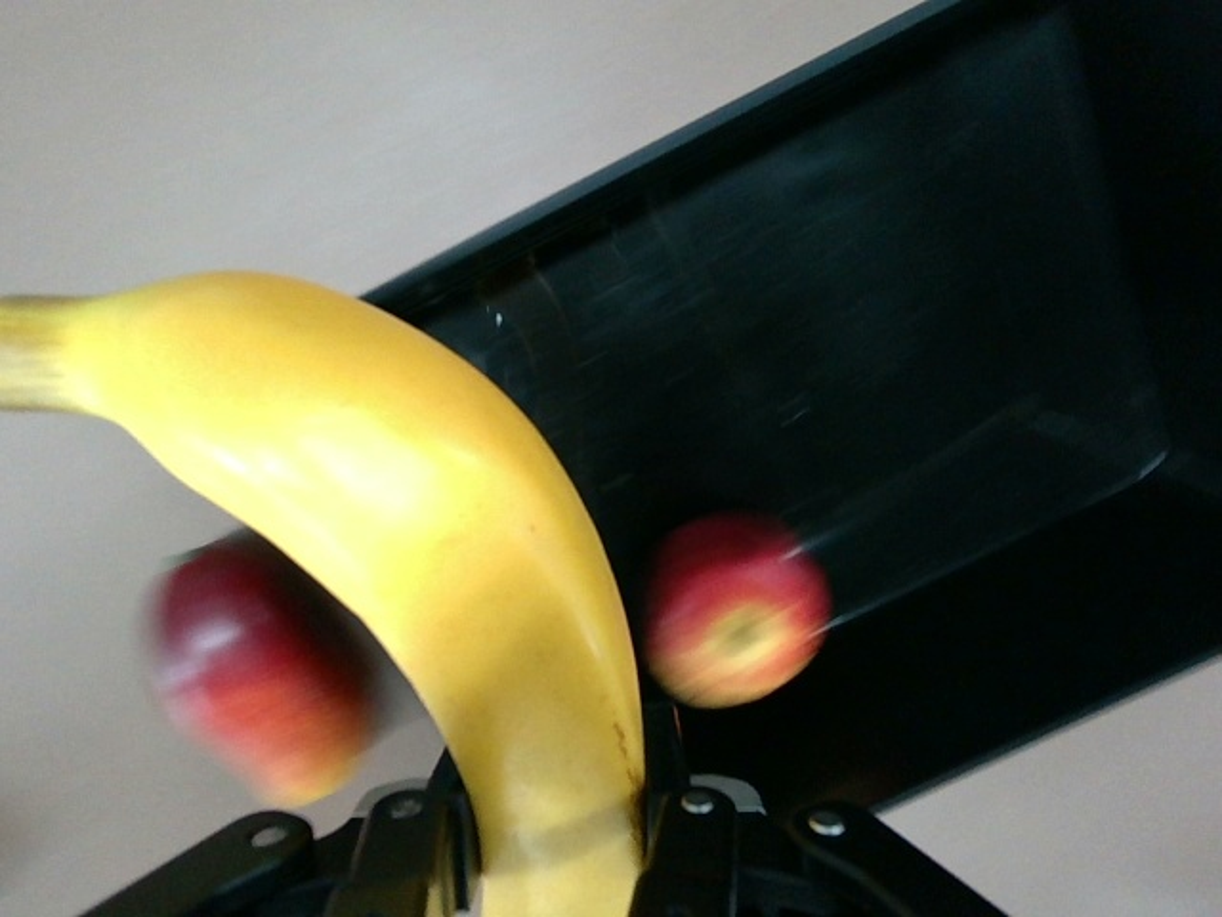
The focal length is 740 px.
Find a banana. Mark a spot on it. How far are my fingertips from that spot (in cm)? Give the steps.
Where the fingertips would meet: pixel (570, 746), depth ≈ 16.4 cm
Banana: pixel (432, 553), depth ≈ 10.5 cm
Forward = object depth − fingertip depth = 10.5 − 16.4 = -5.9 cm
Right of the fingertips ≈ -1.6 cm
Down from the fingertips ≈ -5.0 cm
Total distance = √(forward² + right² + down²) = √((-5.9)² + (-1.6)² + (-5.0)²) = 7.9 cm
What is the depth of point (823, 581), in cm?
35.2
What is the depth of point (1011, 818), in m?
0.41
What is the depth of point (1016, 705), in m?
0.28
